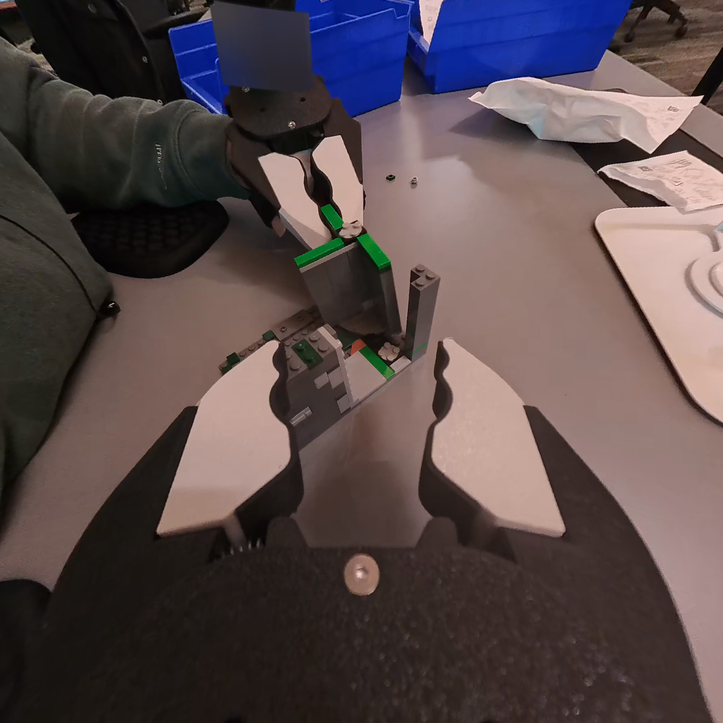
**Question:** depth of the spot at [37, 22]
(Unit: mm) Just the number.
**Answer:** 841

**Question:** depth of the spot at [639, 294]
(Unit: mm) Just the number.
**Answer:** 239

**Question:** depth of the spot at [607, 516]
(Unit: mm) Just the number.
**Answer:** 62

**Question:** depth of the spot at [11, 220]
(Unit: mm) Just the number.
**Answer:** 222

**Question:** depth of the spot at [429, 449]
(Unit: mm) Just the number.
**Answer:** 76

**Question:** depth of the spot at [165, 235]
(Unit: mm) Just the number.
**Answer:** 308

